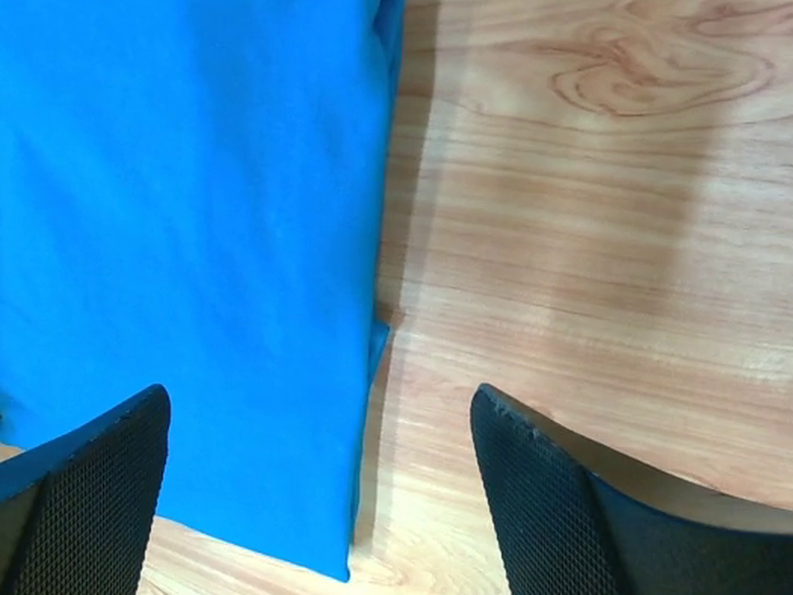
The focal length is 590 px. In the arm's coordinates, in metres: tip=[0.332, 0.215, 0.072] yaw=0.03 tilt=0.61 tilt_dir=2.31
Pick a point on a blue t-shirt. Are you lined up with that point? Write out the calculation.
Blue t-shirt: at (139, 148)
Where the gripper would land, going straight down: (380, 336)
Gap right in the image ≈ -0.075 m
Gap up in the image ≈ 0.056 m
Image right, in the arm's axes = (cos(yaw), sin(yaw)) = (cos(0.03), sin(0.03)) = (1.000, 0.030)
Image up, in the arm's axes = (-sin(yaw), cos(yaw)) = (-0.030, 1.000)
Move = gap right * image right + gap up * image up = -0.075 * (1.000, 0.030) + 0.056 * (-0.030, 1.000) = (-0.077, 0.054) m
New position = tip + move = (0.332, 0.215) + (-0.077, 0.054) = (0.255, 0.269) m
Distance to move = sqrt((-0.077)^2 + 0.054^2) = 0.094 m
Lined up (within 0.02 m)? 0.094 >= 0.02, so no
